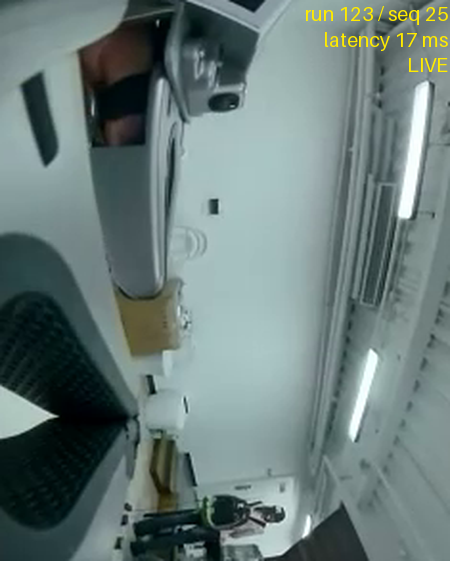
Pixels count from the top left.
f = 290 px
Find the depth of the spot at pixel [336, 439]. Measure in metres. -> 3.87 m
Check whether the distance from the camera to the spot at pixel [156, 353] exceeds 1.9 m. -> yes
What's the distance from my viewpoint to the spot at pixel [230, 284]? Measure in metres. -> 3.71 m
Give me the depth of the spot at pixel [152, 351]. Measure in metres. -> 3.00 m
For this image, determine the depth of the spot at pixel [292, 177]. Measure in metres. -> 3.54 m
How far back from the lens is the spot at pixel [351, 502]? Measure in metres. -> 2.73 m
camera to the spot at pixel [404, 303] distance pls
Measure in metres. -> 2.62 m
